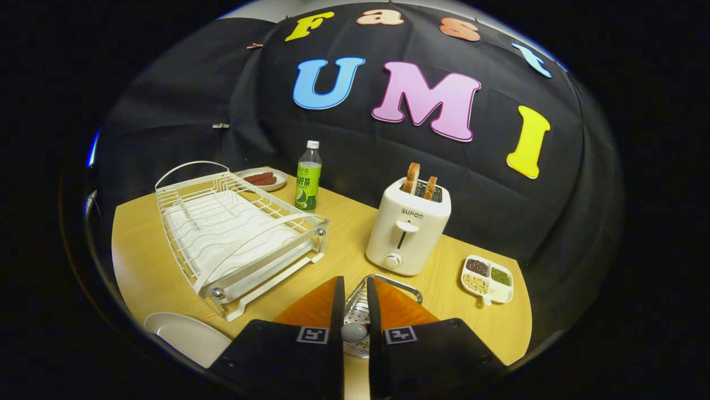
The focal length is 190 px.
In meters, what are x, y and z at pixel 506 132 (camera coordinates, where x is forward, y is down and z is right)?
(0.425, -0.271, 0.508)

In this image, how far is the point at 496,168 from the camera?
1.599 feet

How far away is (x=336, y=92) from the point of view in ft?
1.922

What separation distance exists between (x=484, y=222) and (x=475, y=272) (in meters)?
0.311

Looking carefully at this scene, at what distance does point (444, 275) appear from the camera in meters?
0.346

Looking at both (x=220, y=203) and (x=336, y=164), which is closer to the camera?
(x=220, y=203)

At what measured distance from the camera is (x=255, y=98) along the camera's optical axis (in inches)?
28.67

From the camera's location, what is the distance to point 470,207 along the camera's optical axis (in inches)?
22.25

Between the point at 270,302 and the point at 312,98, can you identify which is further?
the point at 312,98

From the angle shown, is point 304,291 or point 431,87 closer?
point 304,291

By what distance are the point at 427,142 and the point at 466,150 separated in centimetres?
13.7

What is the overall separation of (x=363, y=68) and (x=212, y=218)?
731 millimetres

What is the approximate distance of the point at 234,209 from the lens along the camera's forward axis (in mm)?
407

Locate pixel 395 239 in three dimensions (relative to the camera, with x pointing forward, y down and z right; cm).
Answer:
(30.5, 7.6, 7.0)

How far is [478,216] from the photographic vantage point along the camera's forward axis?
1.845 feet

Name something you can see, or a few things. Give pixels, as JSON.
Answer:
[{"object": "basket", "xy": [359, 309]}, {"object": "spoon", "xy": [354, 333]}]

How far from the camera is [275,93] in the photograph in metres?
0.677

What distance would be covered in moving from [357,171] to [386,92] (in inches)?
13.66
